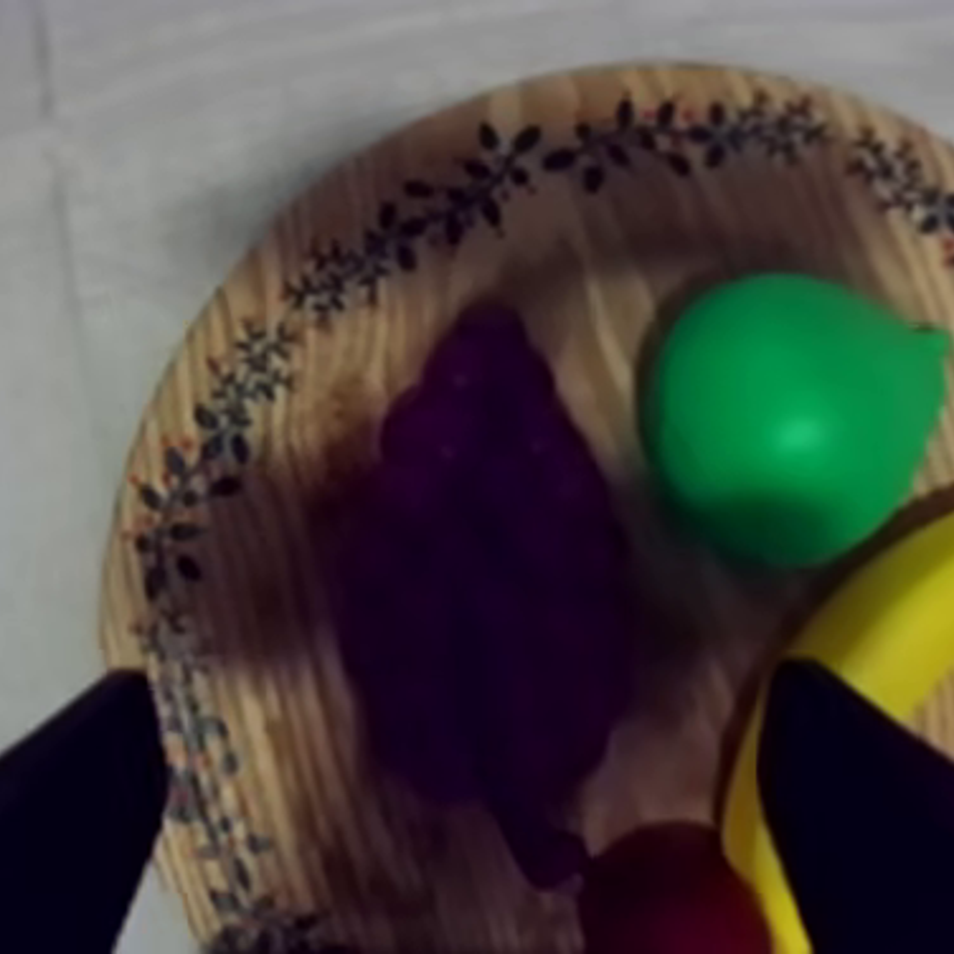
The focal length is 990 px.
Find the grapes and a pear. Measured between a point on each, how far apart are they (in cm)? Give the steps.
Grapes: at (483, 559), depth: about 20.0 cm
Pear: at (790, 419), depth: about 19.3 cm
Offset across the image: about 6.8 cm
Depth offset = 20.0 - 19.3 = 0.7 cm
Straight-line distance = sqrt(offset across the image^2 + depth offset^2) = sqrt(6.8^2 + 0.7^2) = 6.8 cm
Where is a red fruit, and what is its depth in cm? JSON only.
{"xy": [671, 889], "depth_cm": 21.3}
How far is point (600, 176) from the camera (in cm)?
23.9
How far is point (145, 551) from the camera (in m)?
0.235
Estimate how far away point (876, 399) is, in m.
0.193
